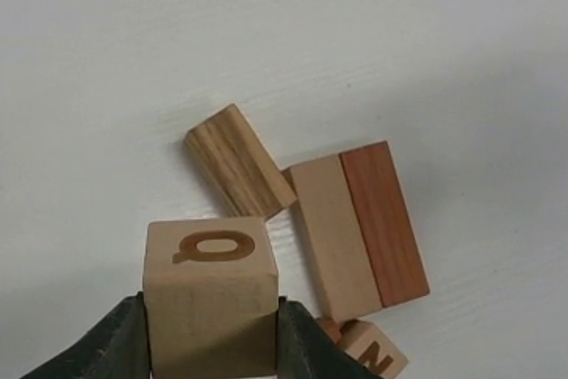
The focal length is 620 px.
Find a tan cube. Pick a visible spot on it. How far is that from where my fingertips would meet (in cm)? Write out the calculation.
Where the fingertips would meet: at (212, 313), depth: about 14.9 cm
Tan cube: at (212, 292), depth: about 13.5 cm
Ahead = object depth - fingertip depth = 13.5 - 14.9 = -1.4 cm
Right of the fingertips: about 0.0 cm
Down from the fingertips: about -0.7 cm
Distance = sqrt(ahead^2 + right^2 + down^2) = sqrt((-1.4)^2 + 0.0^2 + (-0.7)^2) = 1.6 cm
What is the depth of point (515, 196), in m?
0.370
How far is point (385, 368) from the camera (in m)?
0.318
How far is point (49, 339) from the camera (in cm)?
31.5
